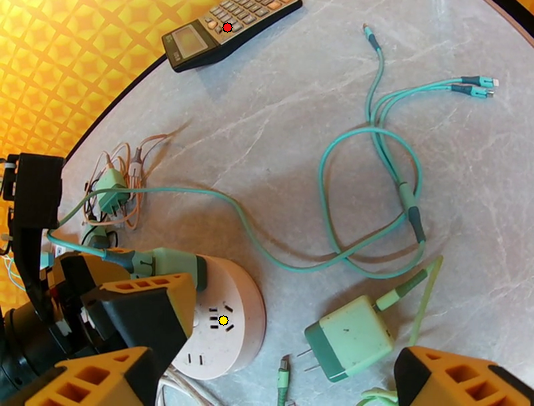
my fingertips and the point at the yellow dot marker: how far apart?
10.6 cm
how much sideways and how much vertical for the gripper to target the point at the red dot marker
left: 6.4 cm; up: 17.0 cm
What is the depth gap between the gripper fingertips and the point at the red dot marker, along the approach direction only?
31.5 cm
